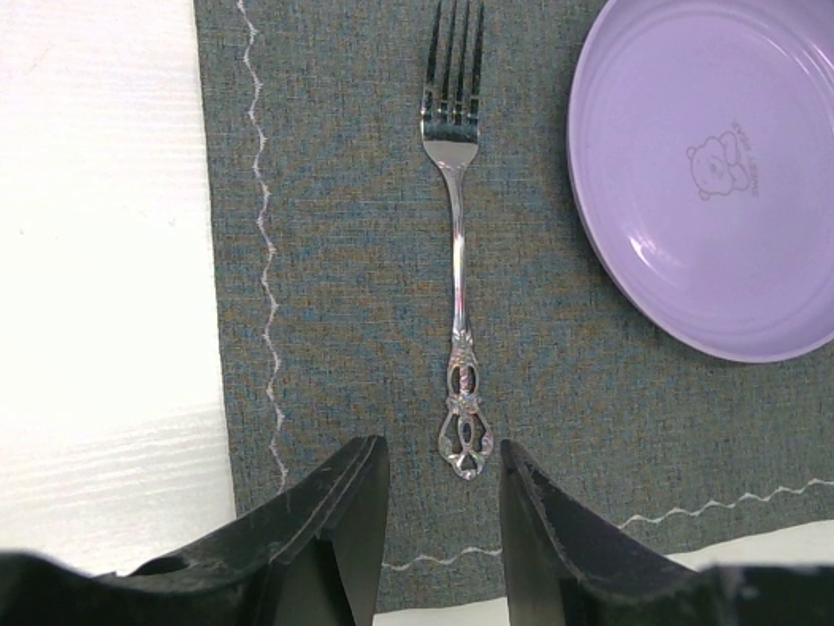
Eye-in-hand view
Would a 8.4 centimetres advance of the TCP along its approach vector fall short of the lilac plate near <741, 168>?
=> yep
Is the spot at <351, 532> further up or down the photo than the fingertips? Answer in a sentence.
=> The spot at <351, 532> is further down in the photo.
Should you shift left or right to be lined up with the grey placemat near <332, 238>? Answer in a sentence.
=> To center on the grey placemat near <332, 238>, the arm must translate left.
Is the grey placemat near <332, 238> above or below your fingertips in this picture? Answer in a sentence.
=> The grey placemat near <332, 238> appears above the fingertips in the picture.
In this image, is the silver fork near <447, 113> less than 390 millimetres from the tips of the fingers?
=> yep
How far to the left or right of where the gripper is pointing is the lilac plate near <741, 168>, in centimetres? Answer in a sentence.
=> To be in line with the lilac plate near <741, 168>, the fingertips should slide 14.7 centimetres right.
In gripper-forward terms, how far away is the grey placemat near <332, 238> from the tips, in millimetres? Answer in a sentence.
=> Ignoring sideways offset, the grey placemat near <332, 238> is ahead of the fingertips along the tool axis by 130 millimetres.
